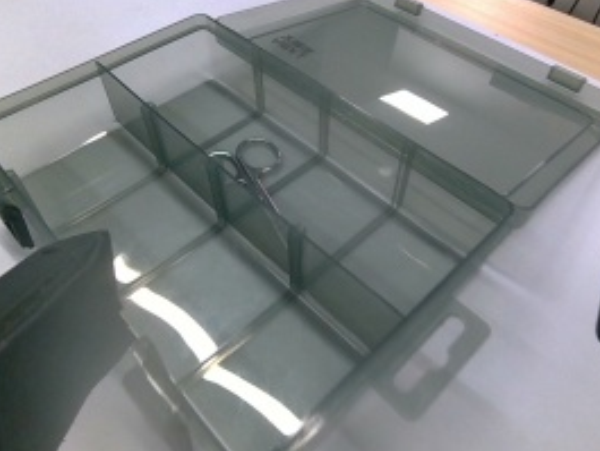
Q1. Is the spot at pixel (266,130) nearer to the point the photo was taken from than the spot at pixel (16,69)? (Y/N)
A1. Y

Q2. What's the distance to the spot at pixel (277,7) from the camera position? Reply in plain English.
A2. Maybe 32.2 cm.

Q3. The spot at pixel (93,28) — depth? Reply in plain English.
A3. 33.2 cm, roughly.

